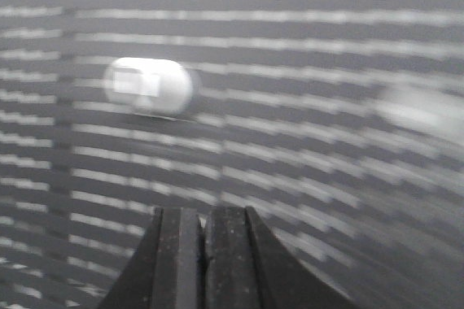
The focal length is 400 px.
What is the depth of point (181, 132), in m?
0.263
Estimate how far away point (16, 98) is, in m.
0.311
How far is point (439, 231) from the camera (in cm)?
21.5
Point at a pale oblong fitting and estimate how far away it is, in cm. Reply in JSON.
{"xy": [148, 84], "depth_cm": 23.1}
